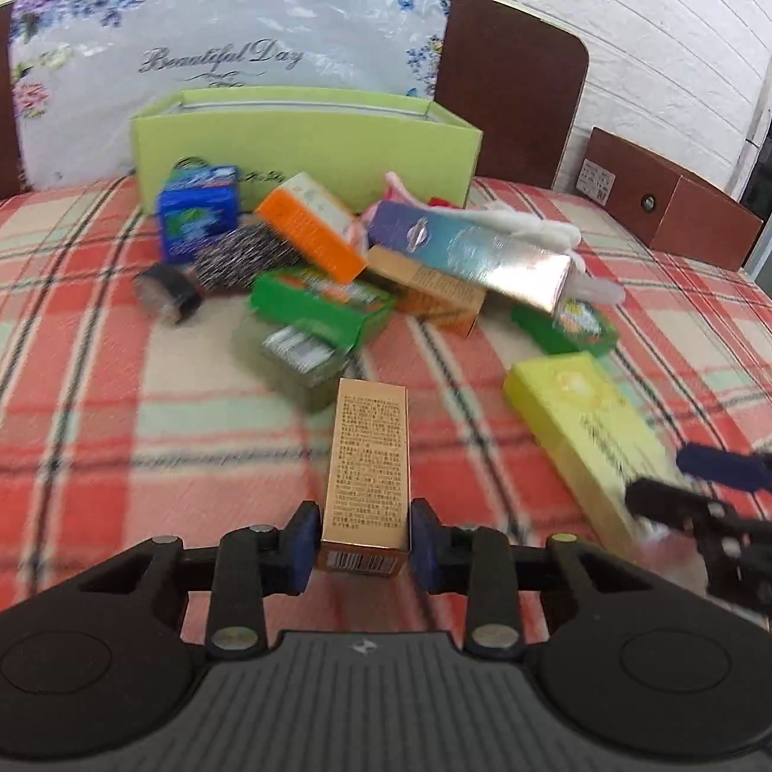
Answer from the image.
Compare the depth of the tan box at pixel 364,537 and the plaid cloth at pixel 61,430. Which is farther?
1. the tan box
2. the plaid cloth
2.
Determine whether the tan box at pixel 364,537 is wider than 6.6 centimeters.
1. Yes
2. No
2.
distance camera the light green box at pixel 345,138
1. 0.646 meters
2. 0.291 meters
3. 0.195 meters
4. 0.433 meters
2.
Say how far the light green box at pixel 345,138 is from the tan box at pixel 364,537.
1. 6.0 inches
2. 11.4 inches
2.
